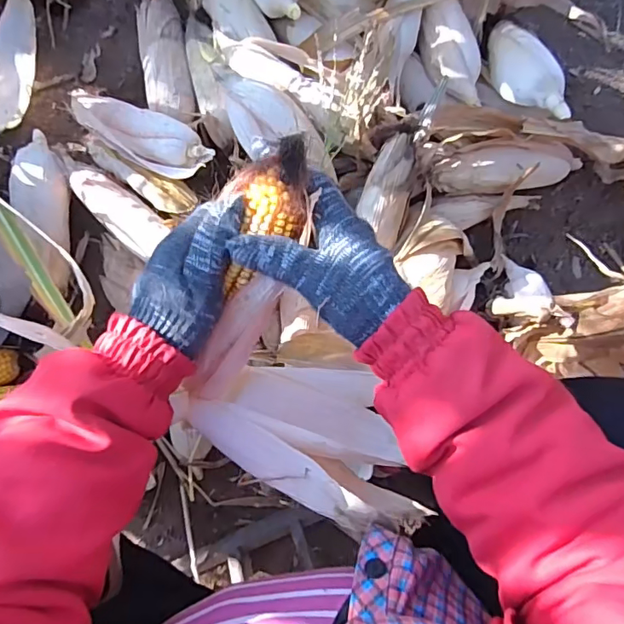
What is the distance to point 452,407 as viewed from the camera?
11.81 inches

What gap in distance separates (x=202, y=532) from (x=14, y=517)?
0.537m

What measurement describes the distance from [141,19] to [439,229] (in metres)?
0.523

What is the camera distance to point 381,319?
0.321 m

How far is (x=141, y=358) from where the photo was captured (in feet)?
1.039

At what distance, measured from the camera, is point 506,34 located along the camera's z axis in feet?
2.329

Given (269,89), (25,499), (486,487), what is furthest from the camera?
(269,89)

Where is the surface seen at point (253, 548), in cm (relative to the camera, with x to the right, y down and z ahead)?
(-8.7, 35.2, 75.7)

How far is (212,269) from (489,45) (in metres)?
0.645

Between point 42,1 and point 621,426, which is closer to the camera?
point 621,426

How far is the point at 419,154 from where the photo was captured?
64.4 cm

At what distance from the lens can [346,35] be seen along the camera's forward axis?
0.667 metres

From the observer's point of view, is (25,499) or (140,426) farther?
(140,426)

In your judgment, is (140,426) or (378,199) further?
(378,199)

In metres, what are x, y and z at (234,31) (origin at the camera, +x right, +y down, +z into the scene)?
(-0.105, -0.381, 0.669)

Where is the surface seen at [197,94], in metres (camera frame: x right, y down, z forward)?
(-0.158, -0.301, 0.682)

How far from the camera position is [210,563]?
752mm

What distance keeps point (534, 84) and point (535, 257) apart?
0.265 metres

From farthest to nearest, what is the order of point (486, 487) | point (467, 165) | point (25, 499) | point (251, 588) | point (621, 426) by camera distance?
point (467, 165) > point (621, 426) > point (251, 588) > point (486, 487) > point (25, 499)

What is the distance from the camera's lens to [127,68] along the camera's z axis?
0.728 meters

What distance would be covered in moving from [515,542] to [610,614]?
0.059 metres

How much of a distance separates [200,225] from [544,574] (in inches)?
11.63

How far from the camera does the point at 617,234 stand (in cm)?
80.3
